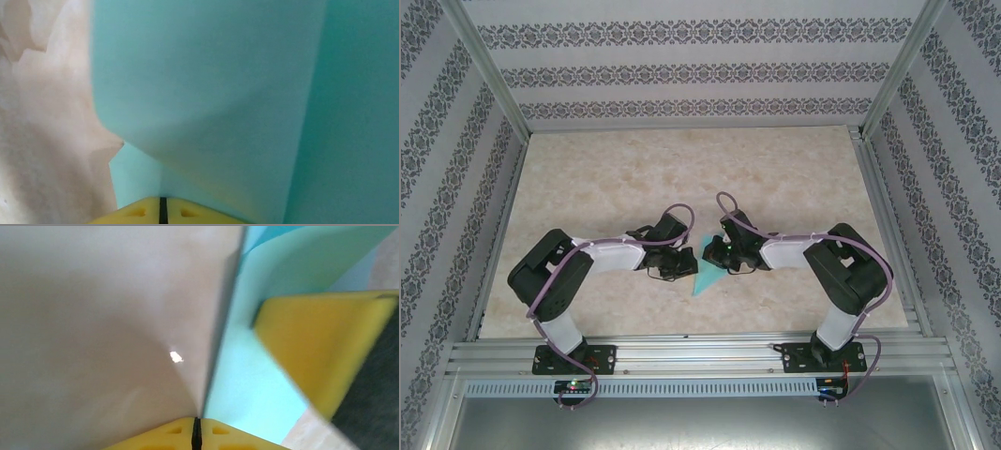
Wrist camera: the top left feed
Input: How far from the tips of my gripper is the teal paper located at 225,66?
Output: ~52 millimetres.
